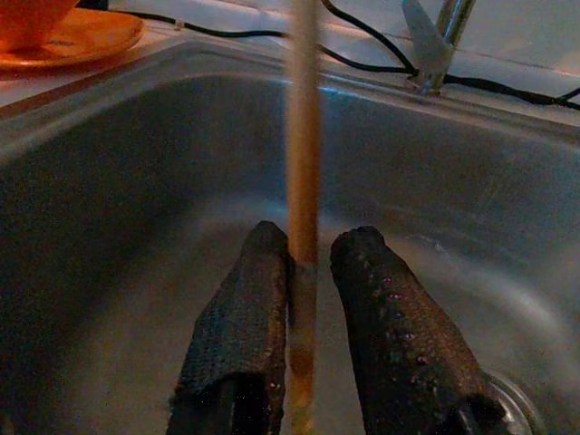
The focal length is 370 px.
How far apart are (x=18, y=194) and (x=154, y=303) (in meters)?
0.16

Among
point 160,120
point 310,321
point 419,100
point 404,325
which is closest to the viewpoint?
point 404,325

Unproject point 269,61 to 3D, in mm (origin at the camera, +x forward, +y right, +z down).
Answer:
(377, -19, -161)

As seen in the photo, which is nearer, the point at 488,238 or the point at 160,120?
the point at 160,120

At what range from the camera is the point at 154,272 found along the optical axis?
1.126ft

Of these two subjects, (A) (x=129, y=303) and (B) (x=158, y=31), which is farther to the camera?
(B) (x=158, y=31)

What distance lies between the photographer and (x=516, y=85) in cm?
39.5

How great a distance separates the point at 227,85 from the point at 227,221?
0.465 feet

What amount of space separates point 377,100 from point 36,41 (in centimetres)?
29.4

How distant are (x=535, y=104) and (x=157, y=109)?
387 millimetres

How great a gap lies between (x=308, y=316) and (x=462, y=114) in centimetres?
32.6

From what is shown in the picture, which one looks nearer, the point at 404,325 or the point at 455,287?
the point at 404,325

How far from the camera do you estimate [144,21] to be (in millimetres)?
428

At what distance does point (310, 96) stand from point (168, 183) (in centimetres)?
28.3

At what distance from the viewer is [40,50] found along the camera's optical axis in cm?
29.6

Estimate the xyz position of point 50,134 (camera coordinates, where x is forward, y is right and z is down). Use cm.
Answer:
(21.4, -14.0, -4.8)

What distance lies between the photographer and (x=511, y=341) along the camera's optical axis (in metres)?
0.36

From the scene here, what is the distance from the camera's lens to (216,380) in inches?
2.20

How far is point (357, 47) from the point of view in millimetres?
404

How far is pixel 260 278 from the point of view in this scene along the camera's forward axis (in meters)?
0.07

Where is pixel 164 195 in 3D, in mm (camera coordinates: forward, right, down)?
(339, -115, -19)

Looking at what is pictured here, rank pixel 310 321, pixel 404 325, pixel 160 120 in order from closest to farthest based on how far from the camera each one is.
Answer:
pixel 404 325, pixel 310 321, pixel 160 120

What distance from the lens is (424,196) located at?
383 millimetres
